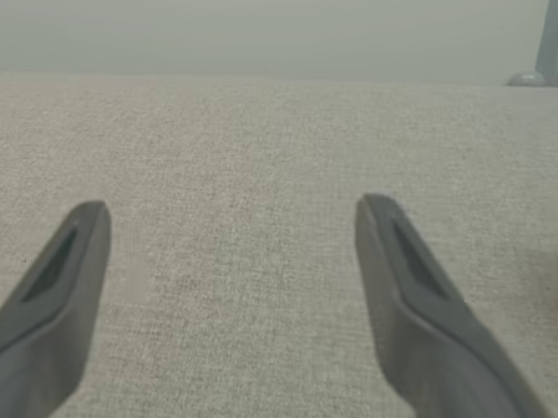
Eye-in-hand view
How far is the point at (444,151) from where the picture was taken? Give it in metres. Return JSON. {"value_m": 0.336}
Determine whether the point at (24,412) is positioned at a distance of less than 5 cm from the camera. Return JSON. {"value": false}
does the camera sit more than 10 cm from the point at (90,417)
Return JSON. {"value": true}
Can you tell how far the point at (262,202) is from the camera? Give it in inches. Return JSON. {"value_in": 11.6}
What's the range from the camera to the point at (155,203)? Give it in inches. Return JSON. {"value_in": 11.6}
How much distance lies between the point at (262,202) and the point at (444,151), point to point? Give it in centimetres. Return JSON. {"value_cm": 10.8}
